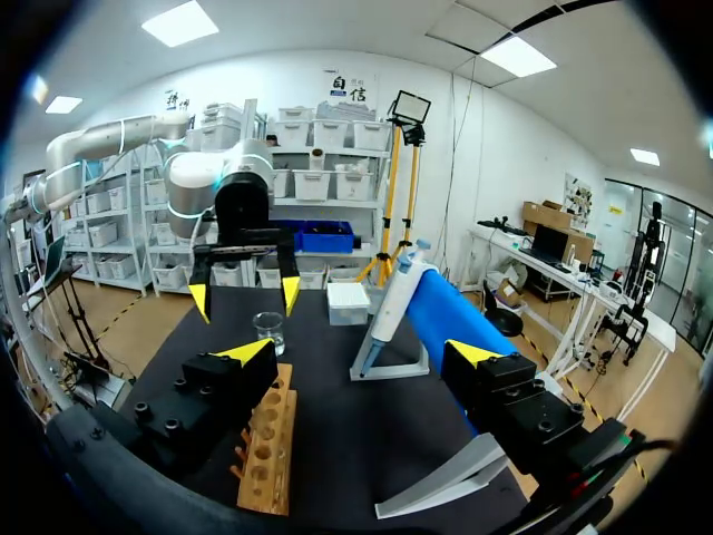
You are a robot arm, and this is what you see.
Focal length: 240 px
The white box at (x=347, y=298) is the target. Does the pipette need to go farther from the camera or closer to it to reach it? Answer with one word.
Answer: farther
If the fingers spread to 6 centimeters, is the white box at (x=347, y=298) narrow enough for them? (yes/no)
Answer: no
